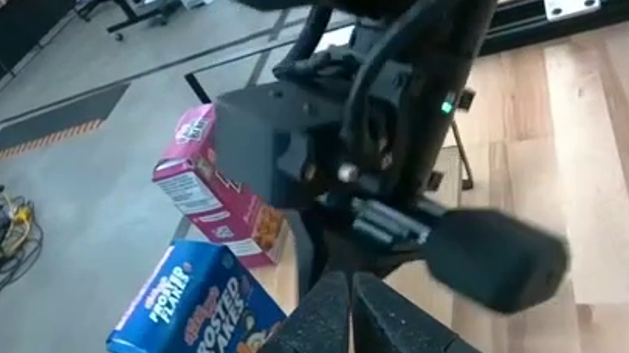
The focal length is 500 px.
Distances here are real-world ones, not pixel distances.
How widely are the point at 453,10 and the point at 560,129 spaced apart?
0.292 metres

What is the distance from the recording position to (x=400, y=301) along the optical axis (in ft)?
0.288

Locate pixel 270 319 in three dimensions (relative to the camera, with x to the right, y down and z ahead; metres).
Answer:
(-0.027, 0.086, 0.295)

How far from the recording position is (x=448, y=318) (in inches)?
12.51

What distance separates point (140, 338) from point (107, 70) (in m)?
4.169

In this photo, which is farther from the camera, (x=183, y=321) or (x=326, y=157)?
(x=183, y=321)

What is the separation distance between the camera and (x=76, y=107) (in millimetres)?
3685

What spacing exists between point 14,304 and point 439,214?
2518 millimetres

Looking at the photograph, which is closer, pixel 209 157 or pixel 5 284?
pixel 209 157

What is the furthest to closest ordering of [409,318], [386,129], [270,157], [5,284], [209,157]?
[5,284], [209,157], [386,129], [270,157], [409,318]

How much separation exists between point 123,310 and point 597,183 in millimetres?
1825

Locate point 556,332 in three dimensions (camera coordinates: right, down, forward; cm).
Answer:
(15.9, 10.2, 32.5)

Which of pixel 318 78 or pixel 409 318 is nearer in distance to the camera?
pixel 409 318

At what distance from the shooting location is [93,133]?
322.2 cm

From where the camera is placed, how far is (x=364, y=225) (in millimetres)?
226

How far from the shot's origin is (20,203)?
2892 mm

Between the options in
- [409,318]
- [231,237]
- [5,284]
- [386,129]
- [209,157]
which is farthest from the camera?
[5,284]

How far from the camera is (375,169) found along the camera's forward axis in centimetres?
19.6

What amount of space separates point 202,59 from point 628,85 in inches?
122.85

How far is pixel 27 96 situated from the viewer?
14.631 feet

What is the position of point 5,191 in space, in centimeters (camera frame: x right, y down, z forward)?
(-199.2, 9.5, 316.7)

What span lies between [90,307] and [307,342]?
216.0 centimetres

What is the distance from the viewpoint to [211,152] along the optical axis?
367mm
